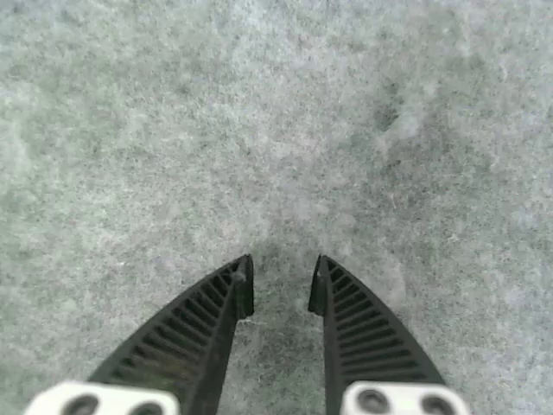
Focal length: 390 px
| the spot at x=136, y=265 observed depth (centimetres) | 12.9 |
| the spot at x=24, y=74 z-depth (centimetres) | 12.9 |
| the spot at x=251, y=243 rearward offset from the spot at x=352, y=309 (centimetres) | 3.4 |
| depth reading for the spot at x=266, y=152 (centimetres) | 13.9 |
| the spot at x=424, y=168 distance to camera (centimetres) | 14.6 |
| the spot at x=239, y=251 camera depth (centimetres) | 13.4 |
